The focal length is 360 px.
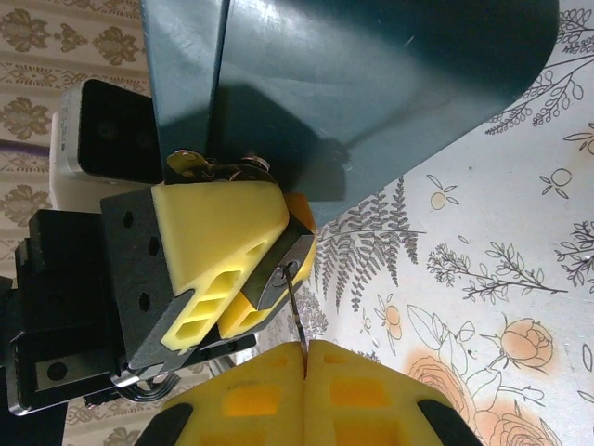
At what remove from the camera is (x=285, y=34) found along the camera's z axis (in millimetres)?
74

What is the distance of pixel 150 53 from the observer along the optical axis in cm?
8.4

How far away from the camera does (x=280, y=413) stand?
60mm

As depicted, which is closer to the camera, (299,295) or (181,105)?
(181,105)

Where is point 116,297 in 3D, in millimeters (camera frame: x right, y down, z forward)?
(-61, 25, 119)

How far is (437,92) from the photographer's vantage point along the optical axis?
7.8 centimetres

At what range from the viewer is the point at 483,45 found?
6.9 centimetres

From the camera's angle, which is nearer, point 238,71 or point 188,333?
point 238,71

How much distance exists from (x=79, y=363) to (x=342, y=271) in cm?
15.5

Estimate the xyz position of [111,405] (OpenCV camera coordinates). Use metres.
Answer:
(-0.326, 0.317, 0.622)

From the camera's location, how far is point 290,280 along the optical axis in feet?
0.403

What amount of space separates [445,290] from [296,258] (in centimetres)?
7.7

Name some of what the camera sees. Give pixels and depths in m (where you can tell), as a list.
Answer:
- thin key [295, 311]
- padlock [277, 269]: 0.117 m

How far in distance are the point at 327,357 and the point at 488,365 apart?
0.092m

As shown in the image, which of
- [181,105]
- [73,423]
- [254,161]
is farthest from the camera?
[73,423]

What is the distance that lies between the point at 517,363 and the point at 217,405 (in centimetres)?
11.4

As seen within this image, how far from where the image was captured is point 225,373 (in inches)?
2.90

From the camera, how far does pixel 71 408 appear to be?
23.43 inches
